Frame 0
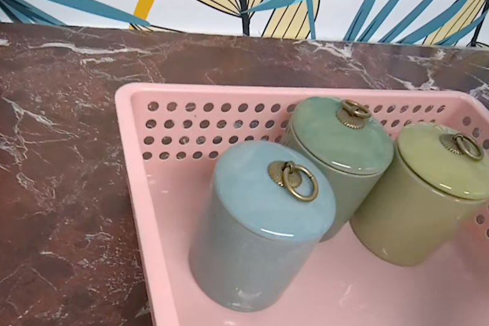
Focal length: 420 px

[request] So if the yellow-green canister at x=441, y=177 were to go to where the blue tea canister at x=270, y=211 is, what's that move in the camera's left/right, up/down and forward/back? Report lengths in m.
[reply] left by 0.133, down by 0.023, back by 0.057
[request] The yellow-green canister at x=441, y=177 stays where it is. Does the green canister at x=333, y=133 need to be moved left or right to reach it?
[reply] right
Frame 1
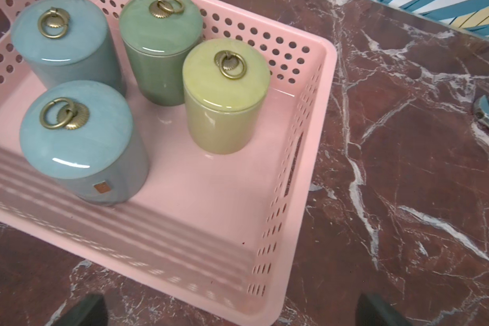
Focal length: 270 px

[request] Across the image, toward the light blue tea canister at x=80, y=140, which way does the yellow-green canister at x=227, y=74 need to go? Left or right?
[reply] left
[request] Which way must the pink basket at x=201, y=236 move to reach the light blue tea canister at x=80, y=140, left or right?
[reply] left
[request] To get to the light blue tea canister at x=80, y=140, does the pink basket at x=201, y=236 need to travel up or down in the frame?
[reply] up
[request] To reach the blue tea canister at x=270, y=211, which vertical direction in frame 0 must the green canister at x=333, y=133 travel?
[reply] down
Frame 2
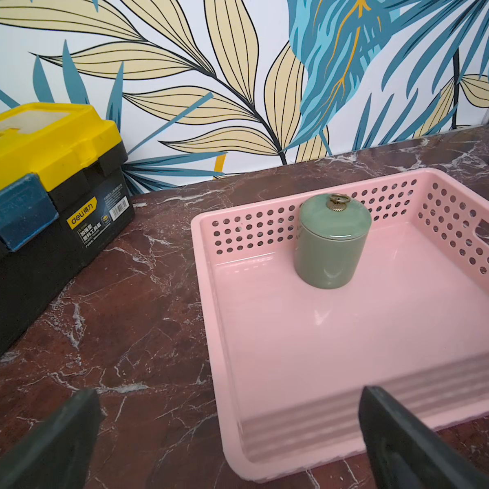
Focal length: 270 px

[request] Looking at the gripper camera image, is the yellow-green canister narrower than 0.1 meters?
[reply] yes
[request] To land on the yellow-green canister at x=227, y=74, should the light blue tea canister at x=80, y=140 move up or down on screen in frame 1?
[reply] up
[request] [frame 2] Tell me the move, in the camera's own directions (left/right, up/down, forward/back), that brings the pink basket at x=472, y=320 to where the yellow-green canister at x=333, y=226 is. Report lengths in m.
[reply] left by 0.156, up by 0.096, back by 0.005
